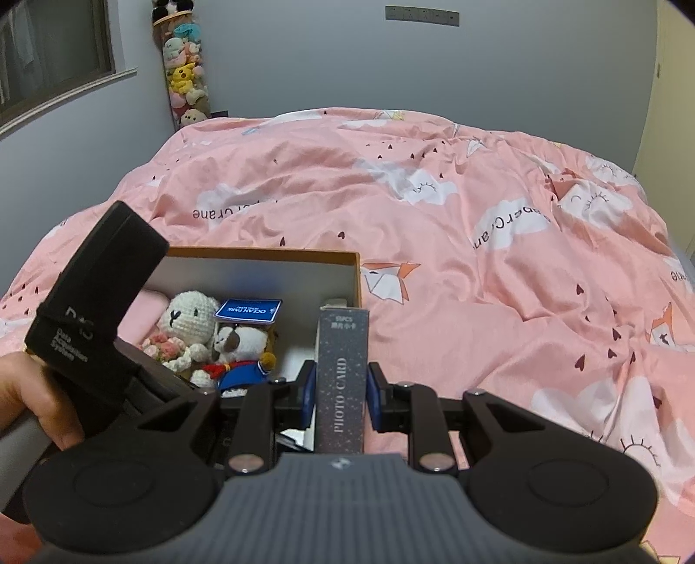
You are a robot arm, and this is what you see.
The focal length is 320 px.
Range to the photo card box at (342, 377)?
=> 121 mm
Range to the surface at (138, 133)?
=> 1508 mm
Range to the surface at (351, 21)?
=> 1396 mm
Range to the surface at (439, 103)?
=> 1665 mm
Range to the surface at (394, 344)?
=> 307 mm
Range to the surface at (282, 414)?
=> 92 mm
